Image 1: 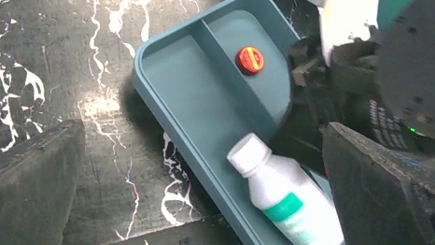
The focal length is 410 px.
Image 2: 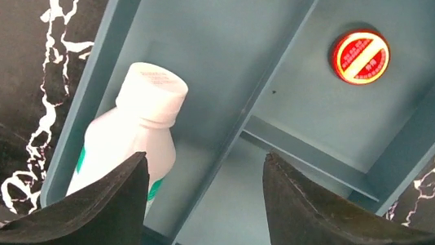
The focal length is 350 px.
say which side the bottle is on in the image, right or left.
left

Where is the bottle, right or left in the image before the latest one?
right

